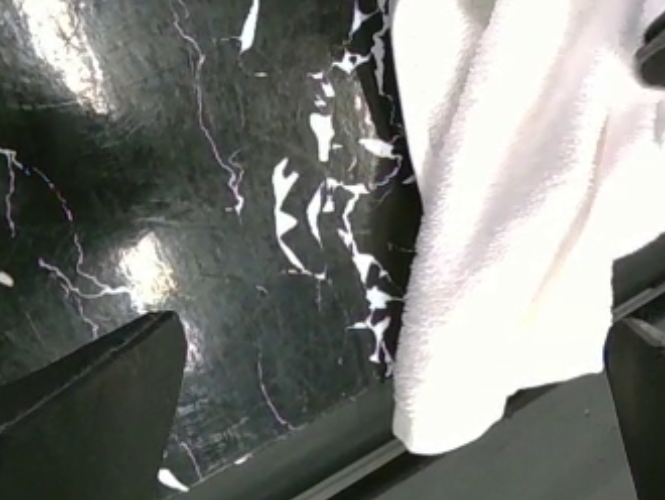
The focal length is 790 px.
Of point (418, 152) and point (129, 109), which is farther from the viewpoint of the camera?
point (418, 152)

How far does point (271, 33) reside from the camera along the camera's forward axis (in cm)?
21.7

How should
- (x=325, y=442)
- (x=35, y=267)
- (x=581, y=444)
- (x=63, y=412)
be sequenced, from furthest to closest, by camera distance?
1. (x=581, y=444)
2. (x=325, y=442)
3. (x=35, y=267)
4. (x=63, y=412)

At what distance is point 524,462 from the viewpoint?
1.008 feet

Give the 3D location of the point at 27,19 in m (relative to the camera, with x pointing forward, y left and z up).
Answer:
(0.188, 0.070, 0.054)

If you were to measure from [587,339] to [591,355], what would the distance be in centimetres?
1.0

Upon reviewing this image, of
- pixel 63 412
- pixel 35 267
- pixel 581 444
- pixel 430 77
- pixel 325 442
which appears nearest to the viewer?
pixel 63 412

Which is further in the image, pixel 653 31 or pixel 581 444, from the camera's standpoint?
pixel 581 444

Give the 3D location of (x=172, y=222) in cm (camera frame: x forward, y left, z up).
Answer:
(21.6, 4.3, 0.7)

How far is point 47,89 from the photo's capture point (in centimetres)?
19.4

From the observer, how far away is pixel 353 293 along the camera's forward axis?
0.823 feet

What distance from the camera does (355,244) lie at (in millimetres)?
247

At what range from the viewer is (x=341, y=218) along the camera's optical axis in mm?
242

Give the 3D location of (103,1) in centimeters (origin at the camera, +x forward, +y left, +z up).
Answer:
(19.4, 5.5, 6.0)

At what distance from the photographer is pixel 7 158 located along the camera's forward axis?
0.193 m

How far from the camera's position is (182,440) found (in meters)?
0.234

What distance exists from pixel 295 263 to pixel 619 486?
0.200 metres

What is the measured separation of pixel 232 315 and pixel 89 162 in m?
0.060

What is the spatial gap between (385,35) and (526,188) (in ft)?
0.205

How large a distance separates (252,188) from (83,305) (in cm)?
5.5

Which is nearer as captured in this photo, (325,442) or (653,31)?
(653,31)

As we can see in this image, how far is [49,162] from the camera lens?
198 mm

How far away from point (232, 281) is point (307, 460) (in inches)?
2.76
